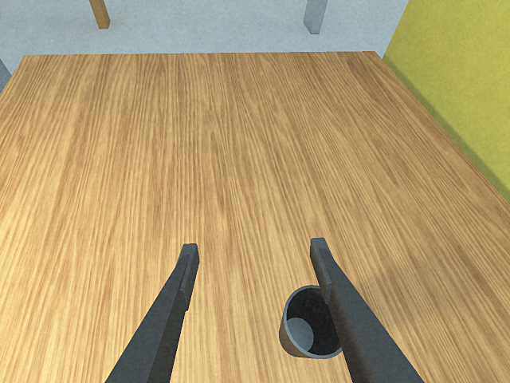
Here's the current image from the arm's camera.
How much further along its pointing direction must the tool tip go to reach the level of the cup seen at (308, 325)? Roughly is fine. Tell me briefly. It's 86 millimetres.
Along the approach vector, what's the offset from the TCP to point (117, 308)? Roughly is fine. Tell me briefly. 101 millimetres or so.
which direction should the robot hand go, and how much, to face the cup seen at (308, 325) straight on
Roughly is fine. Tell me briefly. Roughly 73 millimetres to the right and 189 millimetres down.
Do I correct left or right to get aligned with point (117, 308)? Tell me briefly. left
